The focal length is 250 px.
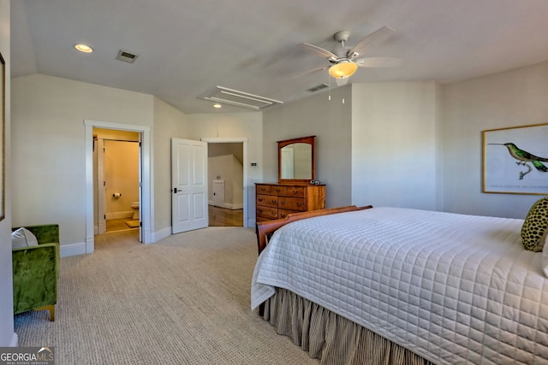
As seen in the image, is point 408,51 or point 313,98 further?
point 313,98

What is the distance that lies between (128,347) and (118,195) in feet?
19.1

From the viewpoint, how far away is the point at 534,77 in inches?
129

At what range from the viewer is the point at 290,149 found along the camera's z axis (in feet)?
16.7

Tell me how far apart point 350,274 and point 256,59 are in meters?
2.73

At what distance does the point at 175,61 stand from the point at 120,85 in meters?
1.46

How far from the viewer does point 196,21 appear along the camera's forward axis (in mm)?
2338

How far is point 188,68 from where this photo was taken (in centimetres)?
337

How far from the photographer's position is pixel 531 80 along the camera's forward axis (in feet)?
10.9

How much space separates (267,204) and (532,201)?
3.92m

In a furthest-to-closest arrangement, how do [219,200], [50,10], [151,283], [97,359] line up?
[219,200] > [151,283] > [50,10] > [97,359]

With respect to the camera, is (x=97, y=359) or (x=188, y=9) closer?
(x=97, y=359)

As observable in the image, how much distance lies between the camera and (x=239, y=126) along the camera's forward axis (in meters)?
5.78

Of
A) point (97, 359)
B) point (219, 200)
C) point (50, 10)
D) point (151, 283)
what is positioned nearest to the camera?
point (97, 359)

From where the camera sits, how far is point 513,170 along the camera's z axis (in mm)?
3480

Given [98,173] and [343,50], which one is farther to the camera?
[98,173]

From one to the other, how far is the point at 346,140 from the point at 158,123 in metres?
3.39

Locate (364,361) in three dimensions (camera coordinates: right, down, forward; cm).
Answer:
(50, 99, 139)

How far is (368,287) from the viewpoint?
52.9 inches

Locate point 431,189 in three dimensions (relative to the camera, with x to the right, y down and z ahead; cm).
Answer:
(249, 11, 398)

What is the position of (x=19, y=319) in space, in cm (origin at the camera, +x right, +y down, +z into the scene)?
(-209, 113, 207)

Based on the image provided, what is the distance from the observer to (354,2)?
2.09 m

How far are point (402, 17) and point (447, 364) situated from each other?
8.57 ft
